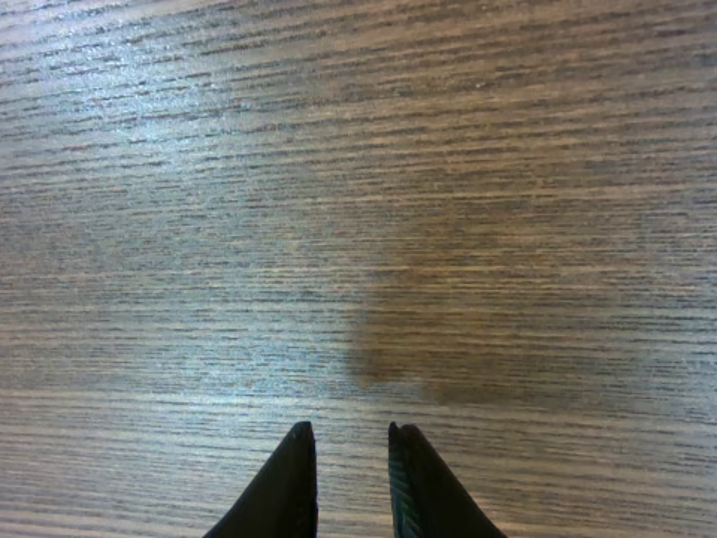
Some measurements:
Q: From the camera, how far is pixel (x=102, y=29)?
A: About 93 mm
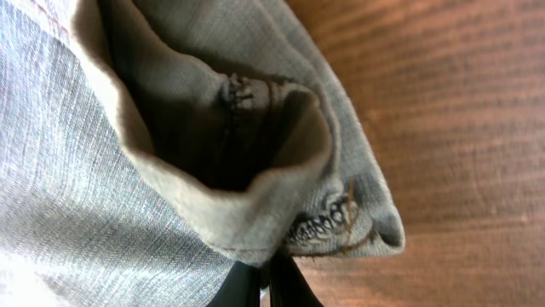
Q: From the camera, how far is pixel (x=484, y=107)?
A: About 62 mm
